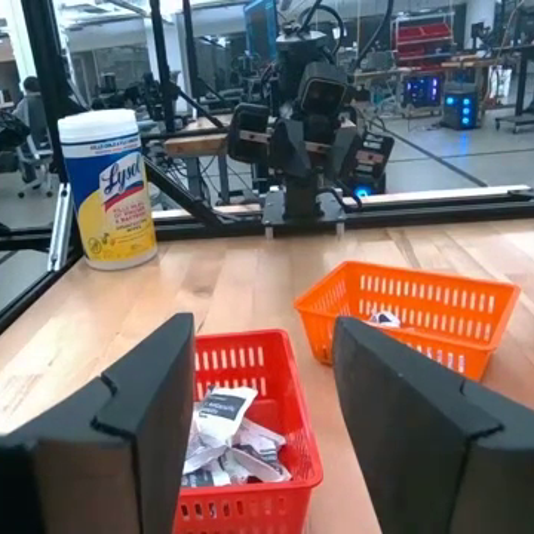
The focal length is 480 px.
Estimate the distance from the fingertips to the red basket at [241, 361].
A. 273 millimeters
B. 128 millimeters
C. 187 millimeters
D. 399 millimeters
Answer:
A. 273 millimeters
